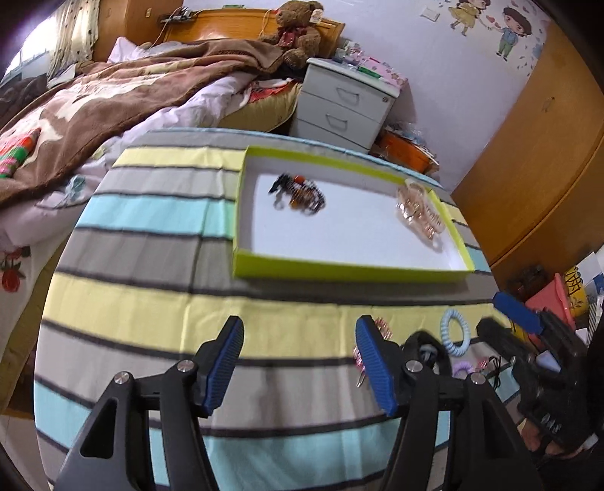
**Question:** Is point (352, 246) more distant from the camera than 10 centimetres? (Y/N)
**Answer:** Y

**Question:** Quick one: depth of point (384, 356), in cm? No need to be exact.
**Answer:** 8 centimetres

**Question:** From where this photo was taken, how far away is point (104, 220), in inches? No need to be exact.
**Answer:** 7 inches

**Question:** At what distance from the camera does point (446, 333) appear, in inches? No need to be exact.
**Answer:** 8 inches

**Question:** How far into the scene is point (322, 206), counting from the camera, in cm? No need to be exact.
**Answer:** 25 centimetres

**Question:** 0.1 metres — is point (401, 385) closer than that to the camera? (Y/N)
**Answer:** Y

